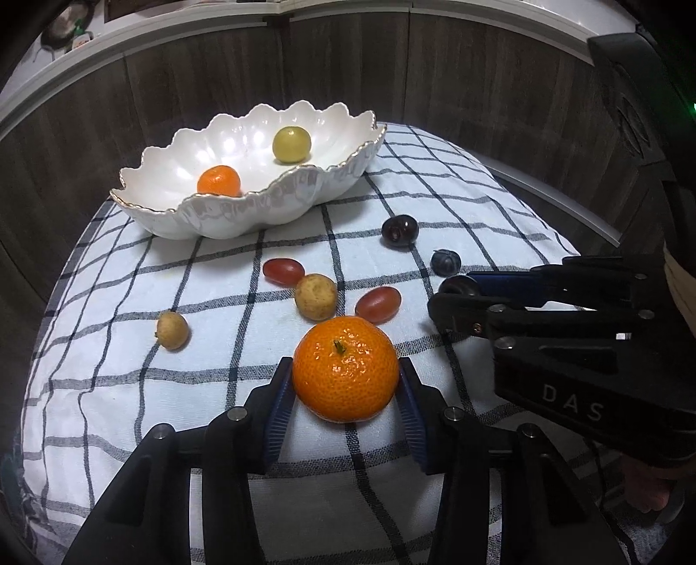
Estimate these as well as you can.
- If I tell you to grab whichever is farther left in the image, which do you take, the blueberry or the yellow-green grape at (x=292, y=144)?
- The yellow-green grape.
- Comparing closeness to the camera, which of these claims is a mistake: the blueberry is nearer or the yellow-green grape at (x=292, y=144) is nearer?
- The yellow-green grape is nearer.
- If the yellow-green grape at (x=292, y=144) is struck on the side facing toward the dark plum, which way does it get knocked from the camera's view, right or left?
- Left.
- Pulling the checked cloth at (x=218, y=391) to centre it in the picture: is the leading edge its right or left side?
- Right.
